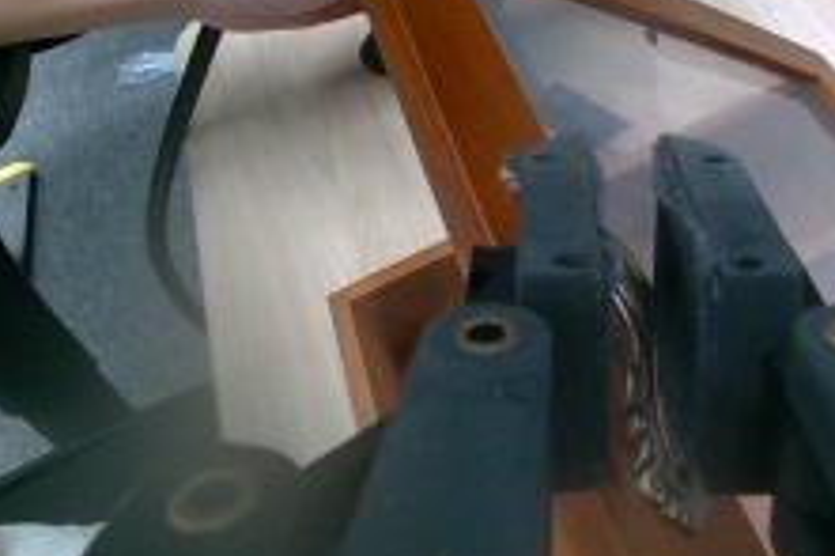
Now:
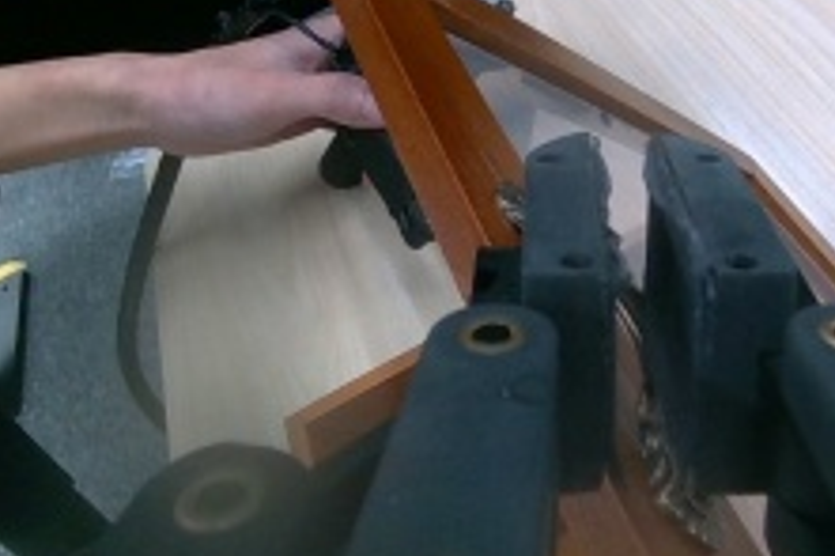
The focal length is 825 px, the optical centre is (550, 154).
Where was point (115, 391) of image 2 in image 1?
[122, 293]
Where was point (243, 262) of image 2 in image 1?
[280, 146]
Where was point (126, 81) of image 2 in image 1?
out of view
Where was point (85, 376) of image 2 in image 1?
[92, 277]
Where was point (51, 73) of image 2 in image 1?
out of view
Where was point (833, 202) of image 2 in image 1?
out of view
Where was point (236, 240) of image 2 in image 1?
[271, 124]
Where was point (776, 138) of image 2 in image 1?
out of view
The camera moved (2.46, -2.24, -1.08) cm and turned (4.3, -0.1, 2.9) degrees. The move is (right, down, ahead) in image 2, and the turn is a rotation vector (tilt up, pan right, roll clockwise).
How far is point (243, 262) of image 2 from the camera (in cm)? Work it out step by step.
Same point in image 1: (280, 146)
Lens distortion: small
Corrected for the turn = (280, 146) rotated by (-4.3, 0.1, -2.9) degrees = (282, 222)
Disparity in y = 222 - 262 = -40 px
Pixels from centre = 222 - 154 = 68 px
Depth = (focal length * move down - pixels from centre * move ahead) / disparity = (825 * (-2.24) - 68 * (-1.08)) / (-40) = (-1848 - (-73.44)) / (-40) = -1774.56 / (-40) = 44.4 cm
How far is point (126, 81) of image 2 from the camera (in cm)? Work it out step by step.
Same point in image 1: out of view, so can't triangulate
Depth by eye ≈ 36.5 cm
